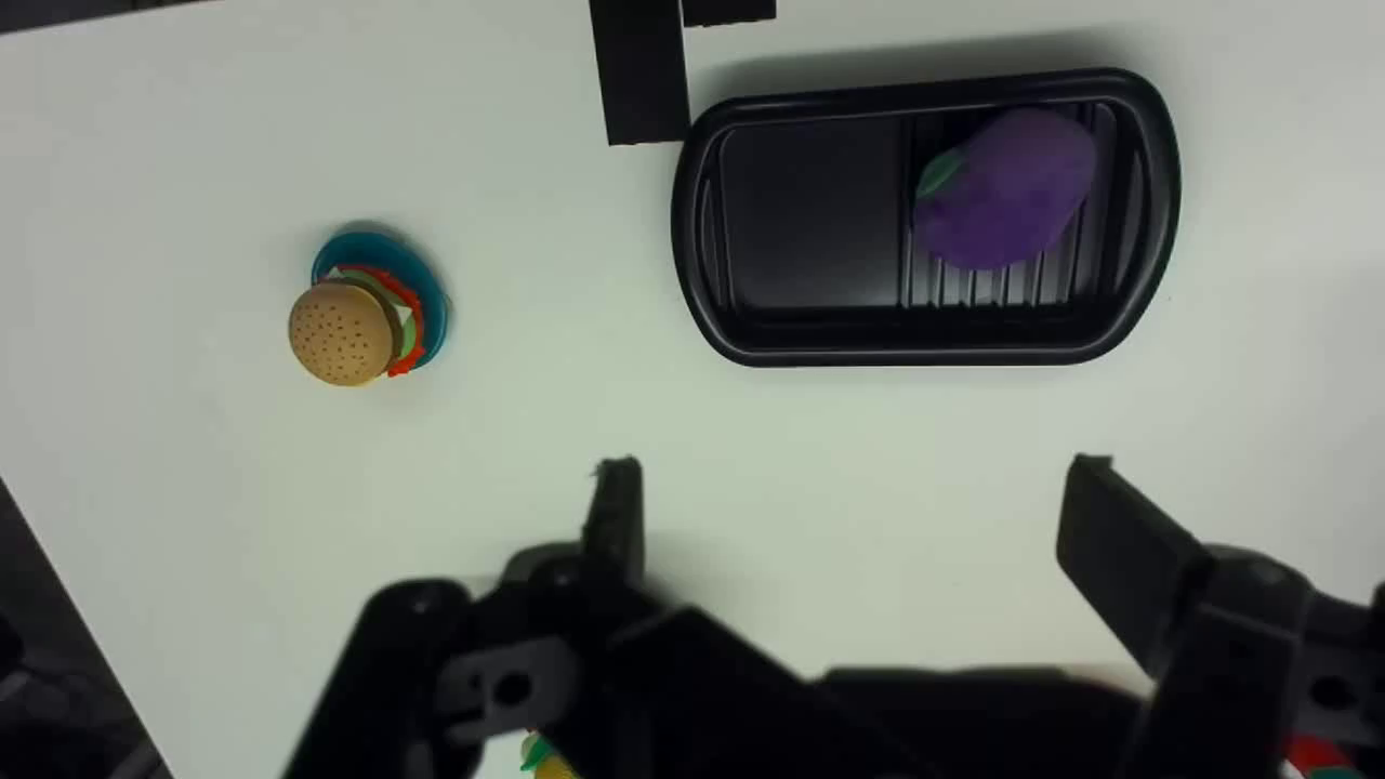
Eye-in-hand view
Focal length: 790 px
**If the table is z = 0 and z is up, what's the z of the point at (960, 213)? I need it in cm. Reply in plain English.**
It's 6.6 centimetres up.

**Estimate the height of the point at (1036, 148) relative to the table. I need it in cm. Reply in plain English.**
It's 5.9 centimetres up.

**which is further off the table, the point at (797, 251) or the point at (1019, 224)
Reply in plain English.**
It's the point at (1019, 224).

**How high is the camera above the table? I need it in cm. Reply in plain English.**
It's 46.7 centimetres up.

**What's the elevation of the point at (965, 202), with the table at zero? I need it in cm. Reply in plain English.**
It's 6.7 centimetres up.

